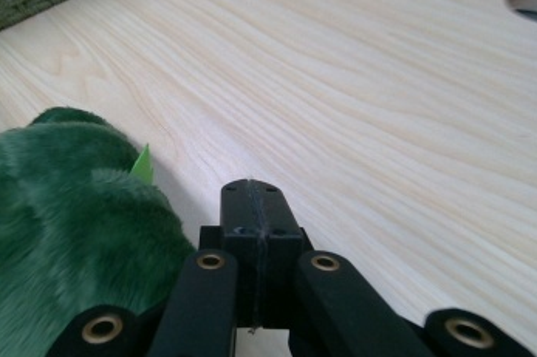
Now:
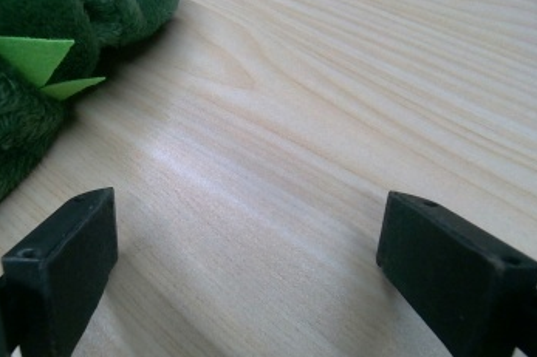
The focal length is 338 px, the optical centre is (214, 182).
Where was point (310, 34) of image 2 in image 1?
[400, 269]
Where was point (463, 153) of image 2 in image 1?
out of view
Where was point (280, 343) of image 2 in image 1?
out of view
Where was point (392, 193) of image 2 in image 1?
on the gripper
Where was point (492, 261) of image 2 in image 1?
on the gripper
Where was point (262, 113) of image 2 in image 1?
out of view
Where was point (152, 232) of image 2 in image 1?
out of view
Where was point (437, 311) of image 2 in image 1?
on the gripper
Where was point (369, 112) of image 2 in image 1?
out of view
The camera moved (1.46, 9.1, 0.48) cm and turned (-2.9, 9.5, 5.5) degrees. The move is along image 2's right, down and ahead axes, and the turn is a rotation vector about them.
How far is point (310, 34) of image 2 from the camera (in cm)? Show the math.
Match in image 1: (400, 269)
Lens distortion: small
Corrected for the turn = (400, 269) rotated by (2.9, -9.5, -5.5) degrees = (337, 231)
Parallax in y = 231 - 34 = 197 px
Pixels from centre = 231 - 182 = 49 px
Depth = (focal length * move down - pixels from centre * move ahead) / parallax = (338 * 9.1 - 49 * 0.48) / 197 = (3075.8 - 23.52) / 197 = 3052.28 / 197 = 15.5 cm
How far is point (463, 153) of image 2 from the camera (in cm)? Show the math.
Match in image 1: out of view, so can't triangulate
Estimated depth: about 12.2 cm
